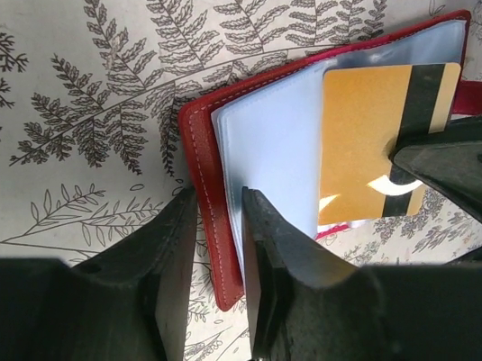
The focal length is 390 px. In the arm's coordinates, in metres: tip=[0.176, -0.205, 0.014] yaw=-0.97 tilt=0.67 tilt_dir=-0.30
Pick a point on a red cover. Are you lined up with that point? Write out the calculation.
Red cover: at (480, 97)
Where the gripper would land if lowered vertically: (220, 197)
Error right in the picture ≈ 0.155 m
Error up in the picture ≈ 0.016 m
Picture right, in the arm's axes = (cos(yaw), sin(yaw)) = (cos(-0.97), sin(-0.97)) = (0.565, -0.825)
Picture up, in the arm's axes = (-sin(yaw), cos(yaw)) = (0.825, 0.565)
Move = error right * picture right + error up * picture up = 0.155 * (0.565, -0.825) + 0.016 * (0.825, 0.565) = (0.101, -0.119) m
Goal = tip + move = (0.176, -0.205) + (0.101, -0.119) = (0.277, -0.324) m
Distance to move = sqrt(0.101^2 + (-0.119)^2) = 0.156 m
Lined up (within 0.02 m)? 0.156 >= 0.02, so no
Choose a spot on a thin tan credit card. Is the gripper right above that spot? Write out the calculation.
Thin tan credit card: at (387, 103)
Where the gripper would land if lowered vertically: (220, 197)
Error right in the picture ≈ 0.075 m
Error up in the picture ≈ 0.028 m
Picture right, in the arm's axes = (cos(yaw), sin(yaw)) = (cos(-0.97), sin(-0.97)) = (0.565, -0.825)
Picture up, in the arm's axes = (-sin(yaw), cos(yaw)) = (0.825, 0.565)
Move = error right * picture right + error up * picture up = 0.075 * (0.565, -0.825) + 0.028 * (0.825, 0.565) = (0.065, -0.046) m
Goal = tip + move = (0.176, -0.205) + (0.065, -0.046) = (0.241, -0.251) m
Distance to move = sqrt(0.065^2 + (-0.046)^2) = 0.080 m
Lined up (within 0.02 m)? 0.080 >= 0.02, so no
